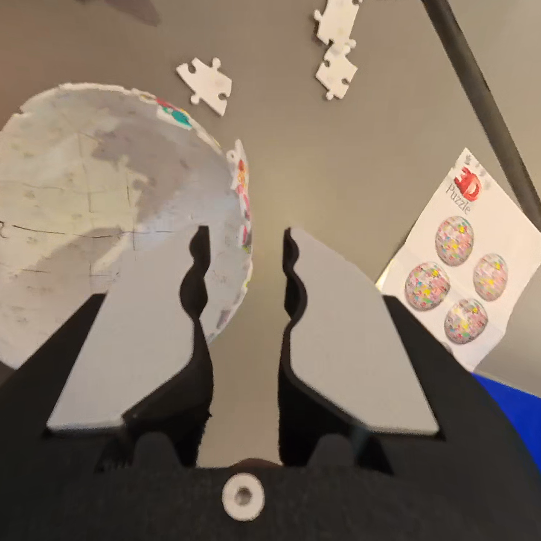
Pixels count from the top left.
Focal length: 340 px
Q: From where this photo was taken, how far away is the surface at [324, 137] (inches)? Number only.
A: 10.4
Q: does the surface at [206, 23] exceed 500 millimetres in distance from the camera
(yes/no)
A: No
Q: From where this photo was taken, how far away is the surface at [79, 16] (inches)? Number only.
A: 7.7
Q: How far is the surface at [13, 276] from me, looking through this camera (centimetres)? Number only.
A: 16.1
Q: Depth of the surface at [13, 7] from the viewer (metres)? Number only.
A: 0.183
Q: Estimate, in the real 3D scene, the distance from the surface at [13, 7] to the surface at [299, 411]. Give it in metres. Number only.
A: 0.262
